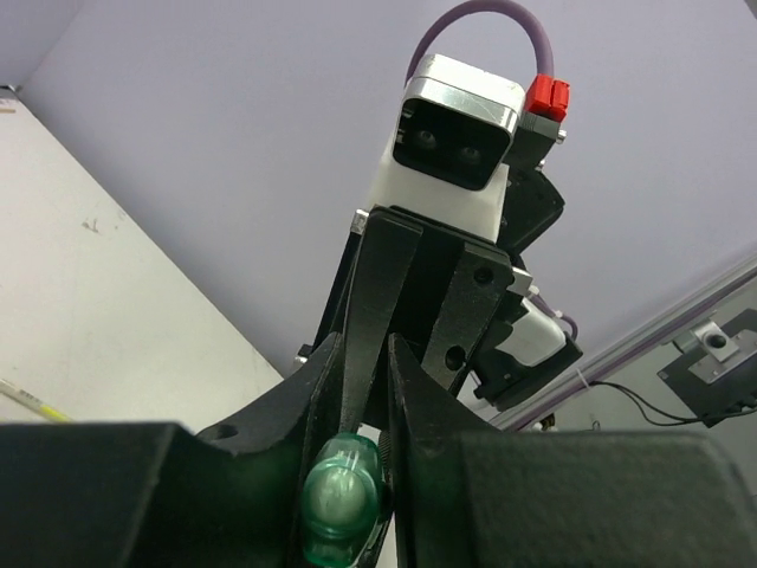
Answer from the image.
Is the translucent green stubby marker within a radius of 3 centimeters around the gripper fingertips?
(1) No (2) Yes
1
